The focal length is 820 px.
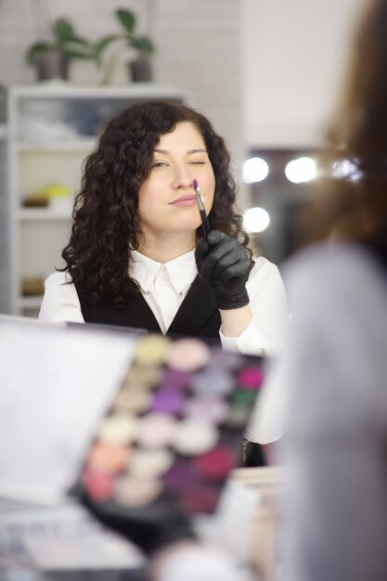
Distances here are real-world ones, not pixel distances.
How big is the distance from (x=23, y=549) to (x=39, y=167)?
2969 mm

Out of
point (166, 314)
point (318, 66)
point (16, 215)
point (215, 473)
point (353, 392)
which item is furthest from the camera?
point (318, 66)

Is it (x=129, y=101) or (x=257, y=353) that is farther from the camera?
(x=129, y=101)

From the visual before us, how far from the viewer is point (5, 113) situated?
11.6 feet

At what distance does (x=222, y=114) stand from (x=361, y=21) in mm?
3415

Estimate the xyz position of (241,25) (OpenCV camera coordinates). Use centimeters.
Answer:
(23, -127, 391)

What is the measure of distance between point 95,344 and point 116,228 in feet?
2.44

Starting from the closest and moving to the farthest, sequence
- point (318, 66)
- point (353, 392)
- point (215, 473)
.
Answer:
point (353, 392) < point (215, 473) < point (318, 66)

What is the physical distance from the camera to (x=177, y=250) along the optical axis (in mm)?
1462

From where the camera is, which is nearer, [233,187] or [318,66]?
[233,187]

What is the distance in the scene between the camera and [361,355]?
53cm

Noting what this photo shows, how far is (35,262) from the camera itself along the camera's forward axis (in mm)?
3529

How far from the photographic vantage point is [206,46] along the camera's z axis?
3881 mm

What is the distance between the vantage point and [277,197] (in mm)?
4914

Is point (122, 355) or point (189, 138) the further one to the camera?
point (189, 138)

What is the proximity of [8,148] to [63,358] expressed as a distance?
279 cm

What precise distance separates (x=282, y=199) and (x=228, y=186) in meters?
3.37

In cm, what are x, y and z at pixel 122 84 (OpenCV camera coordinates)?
(-33, -95, 379)

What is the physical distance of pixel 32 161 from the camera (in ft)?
11.5

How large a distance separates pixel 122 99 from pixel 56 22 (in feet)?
1.61

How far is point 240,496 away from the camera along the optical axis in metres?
0.71

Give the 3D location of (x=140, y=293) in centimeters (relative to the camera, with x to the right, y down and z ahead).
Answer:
(-9, 1, 143)

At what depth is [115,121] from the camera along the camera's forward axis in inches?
60.6
